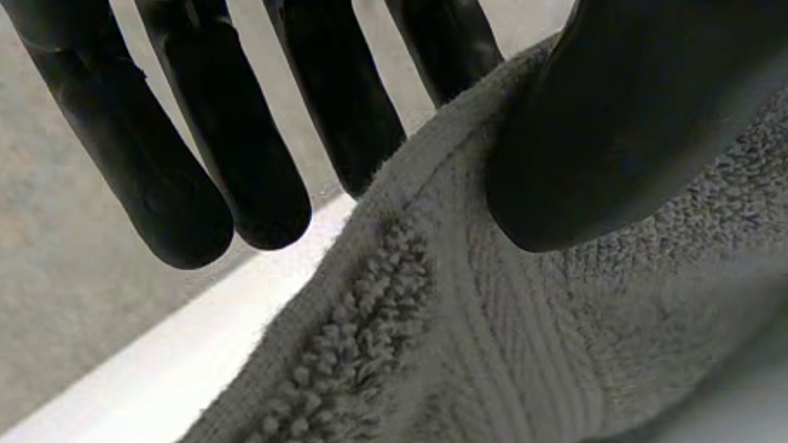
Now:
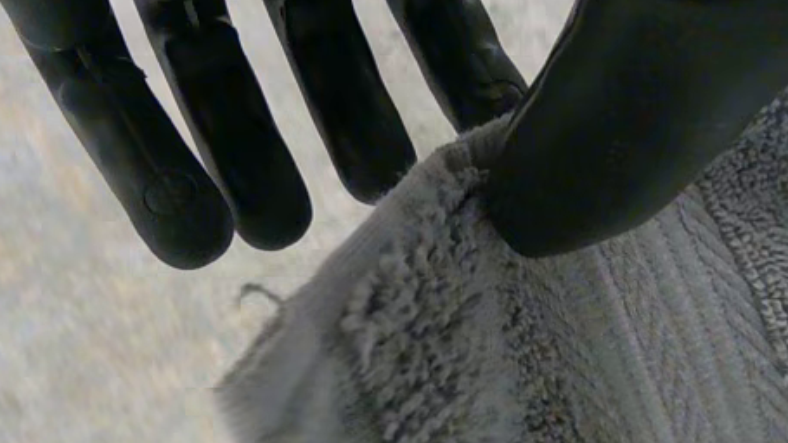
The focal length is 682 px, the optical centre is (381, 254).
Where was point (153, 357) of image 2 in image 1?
out of view
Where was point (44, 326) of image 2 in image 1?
out of view
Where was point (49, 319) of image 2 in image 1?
out of view
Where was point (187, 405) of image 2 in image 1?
out of view
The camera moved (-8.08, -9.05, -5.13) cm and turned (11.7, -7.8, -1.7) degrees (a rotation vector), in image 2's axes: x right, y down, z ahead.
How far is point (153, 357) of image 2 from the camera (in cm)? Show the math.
Same point in image 1: out of view, so can't triangulate
Estimated depth ≈ 66.2 cm
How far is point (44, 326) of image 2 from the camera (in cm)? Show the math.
Same point in image 1: out of view, so can't triangulate
Estimated depth ≈ 63.6 cm
